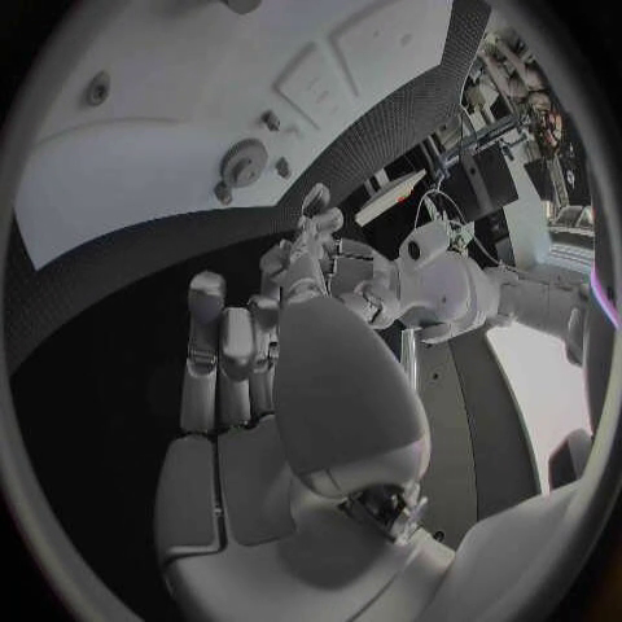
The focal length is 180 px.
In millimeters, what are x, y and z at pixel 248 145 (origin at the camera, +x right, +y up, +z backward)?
(-65, 146, -153)

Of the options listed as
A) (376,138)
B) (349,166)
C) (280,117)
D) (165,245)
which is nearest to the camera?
(280,117)

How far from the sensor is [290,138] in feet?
0.624

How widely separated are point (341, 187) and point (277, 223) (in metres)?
0.230

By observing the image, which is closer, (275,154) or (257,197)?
(275,154)

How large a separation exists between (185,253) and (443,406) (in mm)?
2480

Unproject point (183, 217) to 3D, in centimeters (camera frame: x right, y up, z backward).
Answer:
(-16.7, 10.1, -18.7)

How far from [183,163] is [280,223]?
1.206 feet

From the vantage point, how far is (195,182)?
0.153 metres

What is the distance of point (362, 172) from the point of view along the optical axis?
47.9 centimetres

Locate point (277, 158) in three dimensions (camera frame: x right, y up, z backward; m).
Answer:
(-0.042, 0.178, -0.216)

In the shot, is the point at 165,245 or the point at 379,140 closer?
the point at 165,245

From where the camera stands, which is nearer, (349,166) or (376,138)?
(376,138)

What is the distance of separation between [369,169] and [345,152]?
22.6 cm

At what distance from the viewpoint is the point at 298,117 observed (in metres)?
0.162

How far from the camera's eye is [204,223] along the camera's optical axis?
235 millimetres

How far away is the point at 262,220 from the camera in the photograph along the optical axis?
38.5 cm

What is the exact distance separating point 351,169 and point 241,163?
360 mm

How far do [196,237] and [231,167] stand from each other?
0.138 meters

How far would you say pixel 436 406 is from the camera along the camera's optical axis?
163.2cm

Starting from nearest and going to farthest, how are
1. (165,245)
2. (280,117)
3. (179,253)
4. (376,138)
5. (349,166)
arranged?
(280,117) → (165,245) → (179,253) → (376,138) → (349,166)

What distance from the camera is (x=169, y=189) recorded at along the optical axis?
13.2 centimetres

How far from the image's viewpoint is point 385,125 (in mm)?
264
